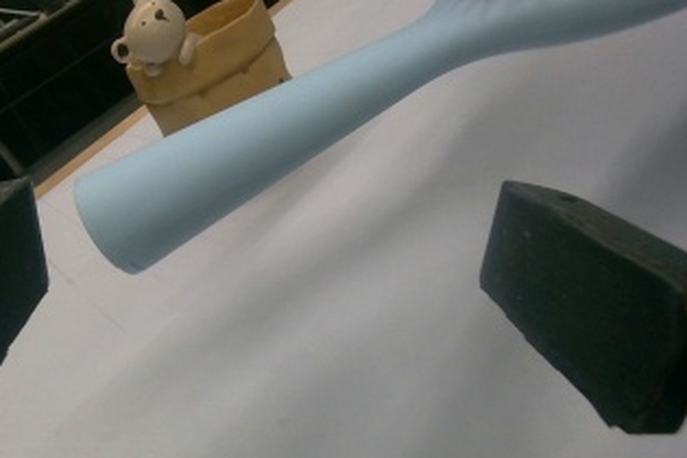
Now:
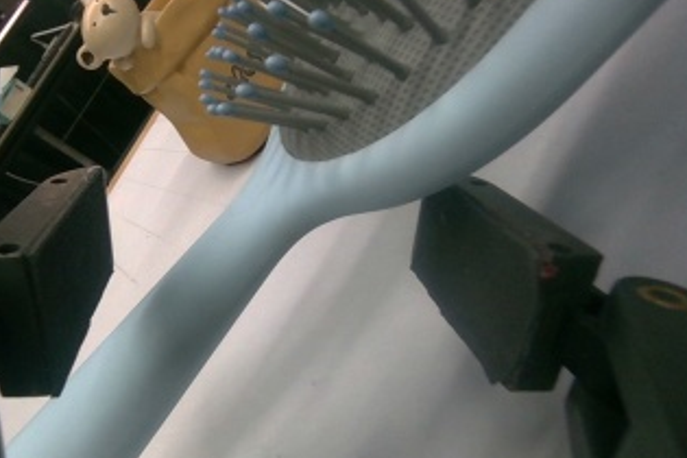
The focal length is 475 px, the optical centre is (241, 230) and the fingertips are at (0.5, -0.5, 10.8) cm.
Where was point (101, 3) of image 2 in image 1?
[156, 7]
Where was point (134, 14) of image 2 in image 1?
[181, 29]
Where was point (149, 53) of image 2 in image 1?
[180, 69]
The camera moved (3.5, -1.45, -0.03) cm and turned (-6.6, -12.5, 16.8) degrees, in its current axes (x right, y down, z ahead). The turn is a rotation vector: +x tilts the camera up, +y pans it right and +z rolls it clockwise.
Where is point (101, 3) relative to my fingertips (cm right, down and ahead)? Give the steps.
In image 1: (156, 7)
Lens distortion: small
Corrected for the turn = (156, 7) rotated by (6.6, 12.5, -16.8) degrees = (187, -34)
Shift in x = 187 − 101 = 86 px
Pixels from centre = 187 − 241 = -54 px
Depth = (focal length × move right − pixels from centre × move ahead) ÷ shift = (475 × 3.5 − (-54) × (-0.03)) ÷ 86 = (1662.5 − 1.62) ÷ 86 = 1660.88 ÷ 86 = 19.3 cm
Right of the camera = (x − centre x) × depth ÷ focal length = (101 − 241) × 19.3 ÷ 475 = -5.7 cm
Down from the camera = (y − centre y) × depth ÷ focal length = (3 − 230) × 19.3 ÷ 475 = -9.2 cm
Offset = (right, down, depth) − fingertips = (-5.7, -9.2, 19.3) − (0.5, -0.5, 10.8) = (-6.2, -8.7, 8.5) cm
Would closing now pinch that exact spot? no
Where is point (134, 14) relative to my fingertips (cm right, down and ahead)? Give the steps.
In image 1: (181, 29)
Lens distortion: small
Corrected for the turn = (181, 29) rotated by (6.6, 12.5, -16.8) degrees = (217, -22)
Shift in x = 217 − 134 = 83 px
Pixels from centre = 217 − 241 = -24 px
Depth = (focal length × move right − pixels from centre × move ahead) ÷ shift = (475 × 3.5 − (-24) × (-0.03)) ÷ 83 = (1662.5 − 0.72) ÷ 83 = 1661.78 ÷ 83 = 20.0 cm
Right of the camera = (x − centre x) × depth ÷ focal length = (134 − 241) × 20.0 ÷ 475 = -4.5 cm
Down from the camera = (y − centre y) × depth ÷ focal length = (14 − 230) × 20.0 ÷ 475 = -9.1 cm
Offset = (right, down, depth) − fingertips = (-4.5, -9.1, 20.0) − (0.5, -0.5, 10.8) = (-5.0, -8.6, 9.2) cm
Would closing now pinch that exact spot? no
